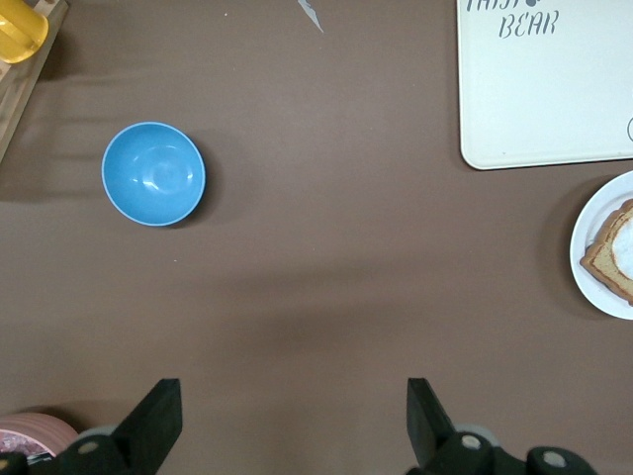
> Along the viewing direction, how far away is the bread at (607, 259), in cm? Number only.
52.1
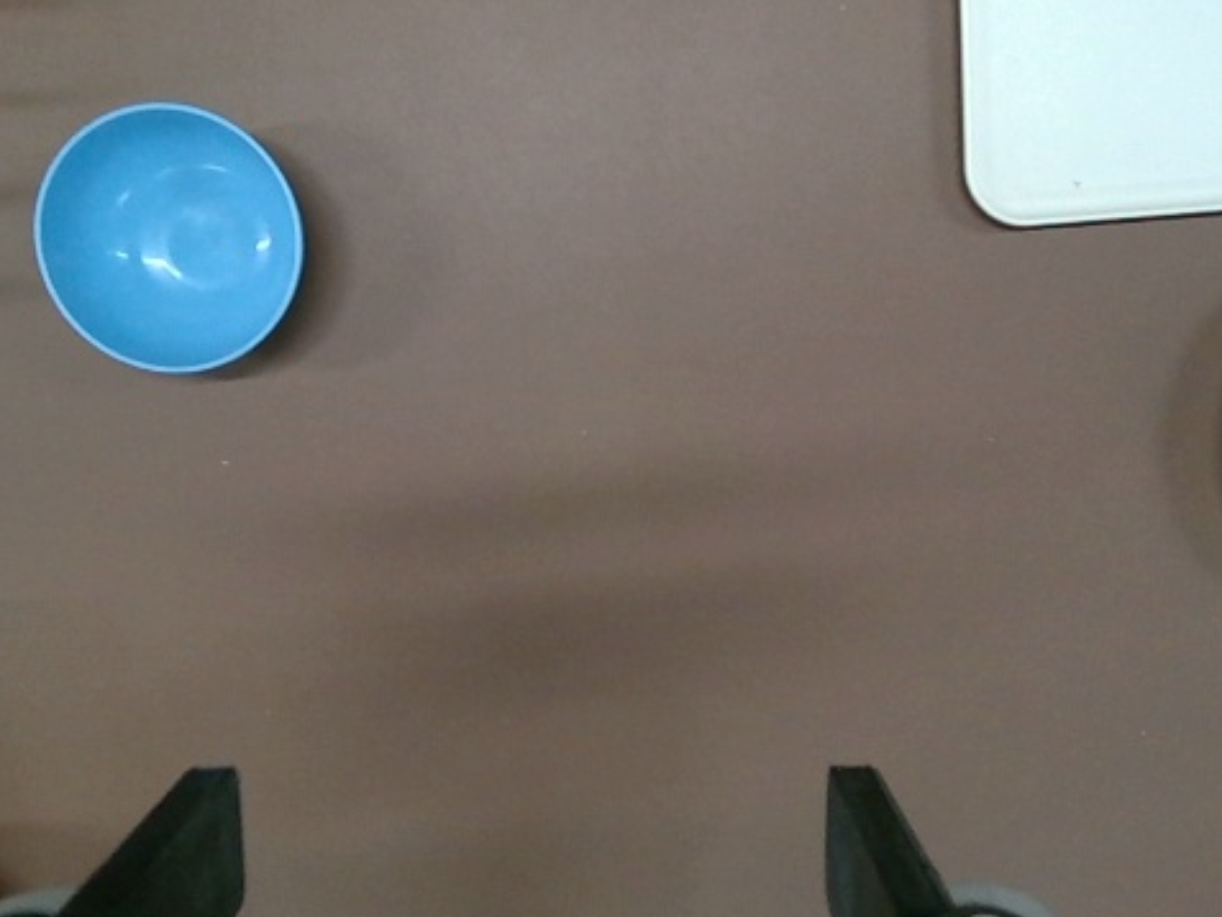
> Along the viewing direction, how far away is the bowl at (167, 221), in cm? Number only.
53.3
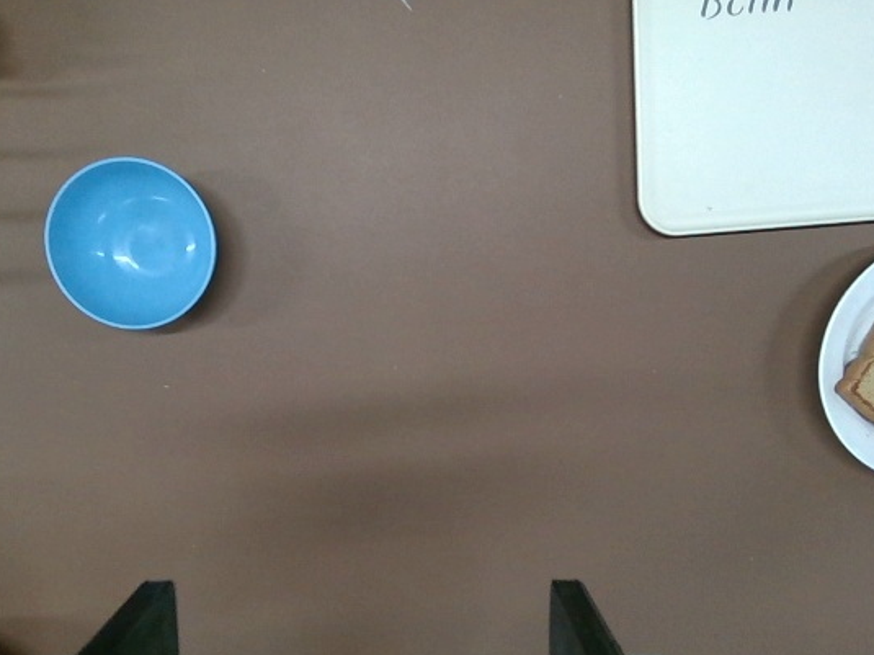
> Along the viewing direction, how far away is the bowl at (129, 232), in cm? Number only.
53.3
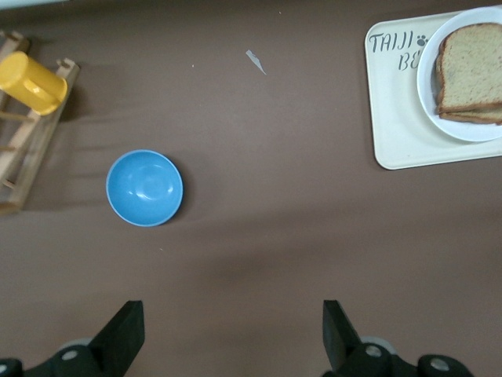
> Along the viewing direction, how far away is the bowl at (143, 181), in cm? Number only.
56.4
